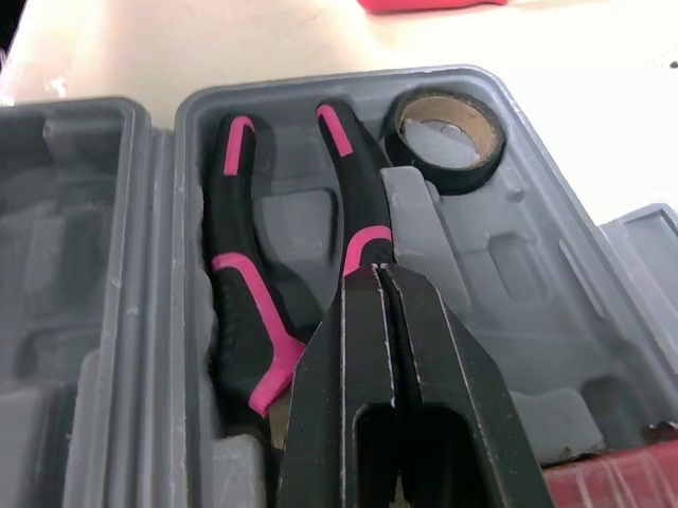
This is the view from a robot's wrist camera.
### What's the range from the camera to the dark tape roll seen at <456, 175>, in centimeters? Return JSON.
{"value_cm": 12.8}

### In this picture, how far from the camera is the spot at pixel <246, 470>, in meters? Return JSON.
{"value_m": 0.084}

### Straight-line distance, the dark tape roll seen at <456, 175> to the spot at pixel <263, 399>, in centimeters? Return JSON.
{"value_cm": 8.6}

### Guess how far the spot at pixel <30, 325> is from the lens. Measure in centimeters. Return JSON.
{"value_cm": 10.8}

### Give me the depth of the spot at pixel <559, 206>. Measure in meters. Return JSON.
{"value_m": 0.122}

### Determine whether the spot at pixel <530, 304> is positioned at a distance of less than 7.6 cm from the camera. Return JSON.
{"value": false}

